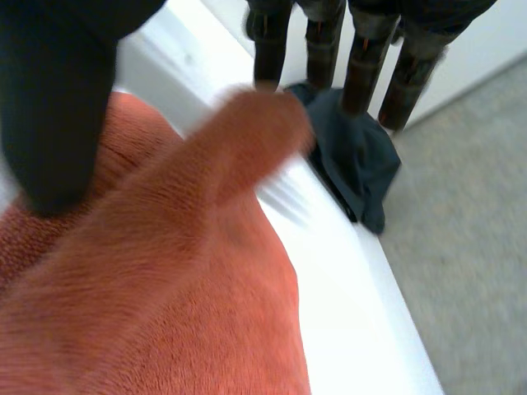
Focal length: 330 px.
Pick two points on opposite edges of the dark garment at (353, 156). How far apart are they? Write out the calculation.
Actual size ≈ 28.1 cm
Edges: (302, 83), (383, 198)
Size in pixels = √((383 − 302)² + (198 − 83)²) = 141 px
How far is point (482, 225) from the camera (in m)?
0.623
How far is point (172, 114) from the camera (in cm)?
30.2
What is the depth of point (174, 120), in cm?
30.0
